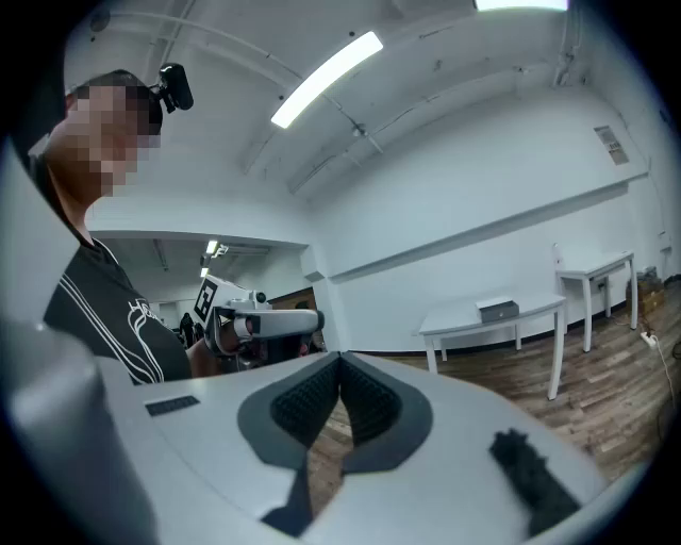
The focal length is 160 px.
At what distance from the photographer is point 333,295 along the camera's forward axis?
2.78m

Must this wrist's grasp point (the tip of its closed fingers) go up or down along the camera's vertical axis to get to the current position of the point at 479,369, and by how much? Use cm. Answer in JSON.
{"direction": "down", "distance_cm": 98.3}

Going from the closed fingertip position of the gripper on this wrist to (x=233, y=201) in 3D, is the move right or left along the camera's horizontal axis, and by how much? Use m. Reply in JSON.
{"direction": "left", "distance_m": 1.467}

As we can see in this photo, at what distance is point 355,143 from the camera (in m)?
1.85

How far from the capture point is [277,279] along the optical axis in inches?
156.34

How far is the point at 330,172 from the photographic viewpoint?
2.42 meters

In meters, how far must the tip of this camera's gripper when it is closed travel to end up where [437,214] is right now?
2.08

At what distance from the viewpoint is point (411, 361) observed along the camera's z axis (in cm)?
196.1

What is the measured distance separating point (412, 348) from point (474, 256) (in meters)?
1.47

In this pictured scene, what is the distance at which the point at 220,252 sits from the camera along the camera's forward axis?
11.207 feet

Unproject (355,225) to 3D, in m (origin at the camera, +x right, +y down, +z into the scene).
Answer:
(0.217, -0.715, 2.402)

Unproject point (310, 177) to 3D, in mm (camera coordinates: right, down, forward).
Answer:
(-513, -1534, 2364)

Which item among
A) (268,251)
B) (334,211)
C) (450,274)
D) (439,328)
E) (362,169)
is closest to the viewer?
(439,328)

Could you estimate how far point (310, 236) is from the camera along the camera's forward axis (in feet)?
9.26

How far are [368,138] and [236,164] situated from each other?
1973 millimetres

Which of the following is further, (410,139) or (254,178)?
(254,178)

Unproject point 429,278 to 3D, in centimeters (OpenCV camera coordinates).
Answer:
(111.8, 8.5, 190.4)

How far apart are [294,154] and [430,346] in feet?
9.52

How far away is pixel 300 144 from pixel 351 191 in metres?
1.05

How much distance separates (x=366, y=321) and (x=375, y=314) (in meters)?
0.21

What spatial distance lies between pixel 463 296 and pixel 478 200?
3.674 feet

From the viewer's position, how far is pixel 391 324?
7.385 ft

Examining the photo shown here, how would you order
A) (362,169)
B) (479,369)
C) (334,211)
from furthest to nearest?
(334,211), (362,169), (479,369)

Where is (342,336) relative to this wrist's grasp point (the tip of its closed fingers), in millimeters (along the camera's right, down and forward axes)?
(12, 1083, 2572)

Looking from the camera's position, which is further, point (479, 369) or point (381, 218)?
point (381, 218)

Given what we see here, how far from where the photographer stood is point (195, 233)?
144.1 cm

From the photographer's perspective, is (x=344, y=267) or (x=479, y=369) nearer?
(x=479, y=369)
